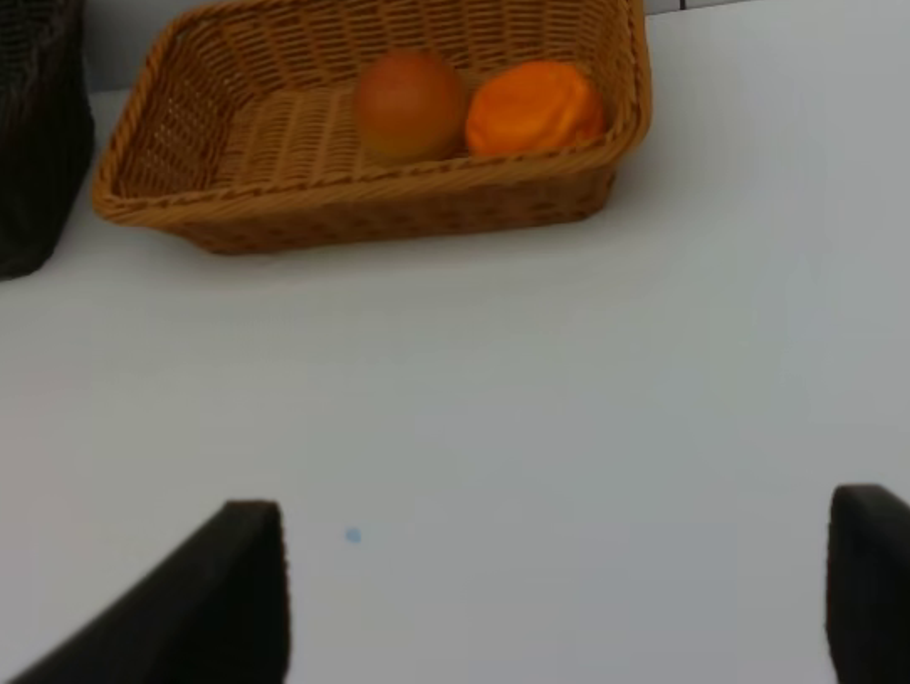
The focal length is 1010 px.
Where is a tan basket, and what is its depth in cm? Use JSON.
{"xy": [373, 204], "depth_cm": 51.0}
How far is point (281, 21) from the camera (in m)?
0.631
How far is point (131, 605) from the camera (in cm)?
9.3
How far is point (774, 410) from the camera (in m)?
0.445
